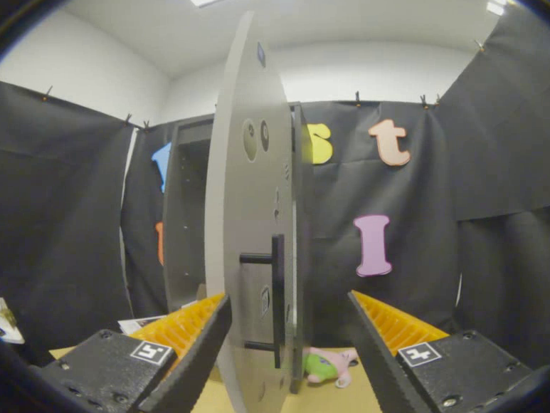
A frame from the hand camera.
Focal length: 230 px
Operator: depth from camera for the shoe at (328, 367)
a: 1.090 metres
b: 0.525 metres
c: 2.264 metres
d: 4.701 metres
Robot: b
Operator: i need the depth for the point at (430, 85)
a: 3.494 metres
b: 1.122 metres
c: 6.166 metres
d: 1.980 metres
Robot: b
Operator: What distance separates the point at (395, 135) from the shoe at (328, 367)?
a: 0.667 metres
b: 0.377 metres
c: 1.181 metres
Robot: c
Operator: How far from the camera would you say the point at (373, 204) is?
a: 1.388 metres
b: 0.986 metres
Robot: b
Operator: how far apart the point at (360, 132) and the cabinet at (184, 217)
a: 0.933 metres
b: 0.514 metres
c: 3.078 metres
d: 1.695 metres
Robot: a
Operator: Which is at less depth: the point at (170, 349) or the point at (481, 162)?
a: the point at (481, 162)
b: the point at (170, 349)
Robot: b
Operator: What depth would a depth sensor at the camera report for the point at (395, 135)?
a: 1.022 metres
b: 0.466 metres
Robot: a
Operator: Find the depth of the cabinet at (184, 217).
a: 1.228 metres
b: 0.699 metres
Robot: b
